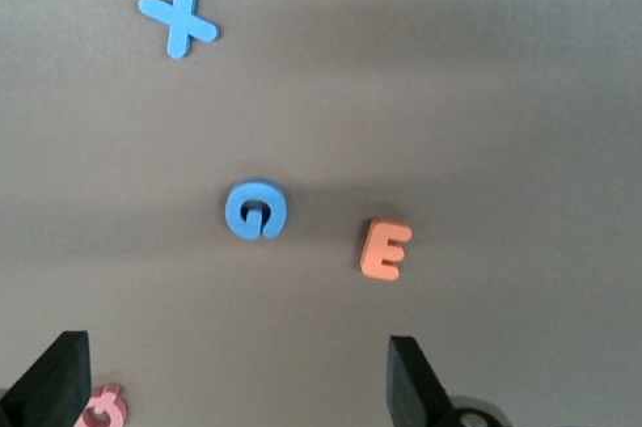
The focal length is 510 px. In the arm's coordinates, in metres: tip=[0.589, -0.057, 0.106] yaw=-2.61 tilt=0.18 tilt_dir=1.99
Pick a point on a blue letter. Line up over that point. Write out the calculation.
Blue letter: pixel (257, 211)
Spot straight below the gripper: (255, 233)
Offset right in the image: about 0.001 m
Offset up in the image: about 0.012 m
Image right, in the arm's axes = (cos(yaw), sin(yaw)) = (cos(-2.61), sin(-2.61)) = (-0.862, -0.507)
Image up, in the arm's axes = (-sin(yaw), cos(yaw)) = (0.507, -0.862)
Move = offset right * image right + offset up * image up = 0.001 * (-0.862, -0.507) + 0.012 * (0.507, -0.862) = (0.005, -0.011) m
Target = tip + move = (0.589, -0.057) + (0.005, -0.011) = (0.594, -0.068) m
Distance to move = sqrt(0.005^2 + (-0.011)^2) = 0.012 m
Already lined up (within 0.02 m)? 0.012 < 0.02, so yes
